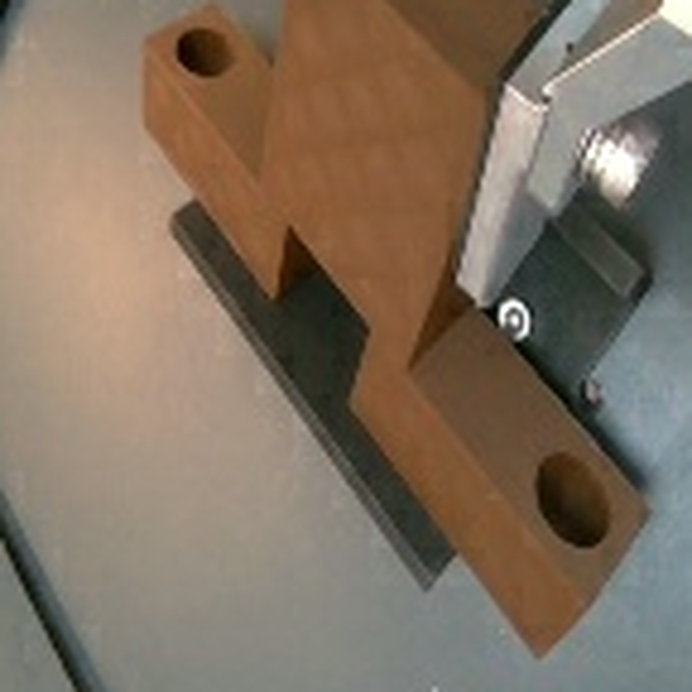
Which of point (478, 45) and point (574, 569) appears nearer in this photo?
point (478, 45)

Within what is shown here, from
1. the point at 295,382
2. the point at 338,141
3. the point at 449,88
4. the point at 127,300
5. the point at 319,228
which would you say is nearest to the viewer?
the point at 449,88

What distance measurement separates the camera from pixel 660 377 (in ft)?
0.733

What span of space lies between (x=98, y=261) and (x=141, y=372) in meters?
0.042

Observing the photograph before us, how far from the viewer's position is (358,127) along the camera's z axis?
175 mm

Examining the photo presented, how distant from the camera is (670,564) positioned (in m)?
0.224

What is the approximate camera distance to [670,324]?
0.728 feet

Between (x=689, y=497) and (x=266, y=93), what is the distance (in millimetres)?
152

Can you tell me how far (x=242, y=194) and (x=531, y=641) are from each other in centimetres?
12.3

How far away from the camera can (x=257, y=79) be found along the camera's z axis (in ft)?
0.779

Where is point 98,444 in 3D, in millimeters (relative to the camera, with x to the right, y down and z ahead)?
(-104, 31, 310)

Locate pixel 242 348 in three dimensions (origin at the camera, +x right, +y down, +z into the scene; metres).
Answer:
(-0.039, 0.000, 0.280)

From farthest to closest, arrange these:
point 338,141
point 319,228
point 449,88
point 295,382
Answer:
point 295,382
point 319,228
point 338,141
point 449,88

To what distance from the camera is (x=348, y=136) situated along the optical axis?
17.9 centimetres

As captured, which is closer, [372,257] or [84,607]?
[372,257]

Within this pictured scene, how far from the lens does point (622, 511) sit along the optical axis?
0.198 m

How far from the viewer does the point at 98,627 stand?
0.312 metres

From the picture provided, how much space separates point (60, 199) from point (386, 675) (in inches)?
7.78

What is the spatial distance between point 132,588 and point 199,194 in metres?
0.130

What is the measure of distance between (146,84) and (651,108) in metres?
0.158

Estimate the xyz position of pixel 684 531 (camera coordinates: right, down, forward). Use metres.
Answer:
(0.094, 0.038, 0.223)

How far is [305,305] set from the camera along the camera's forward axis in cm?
24.3

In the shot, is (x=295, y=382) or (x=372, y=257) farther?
(x=295, y=382)
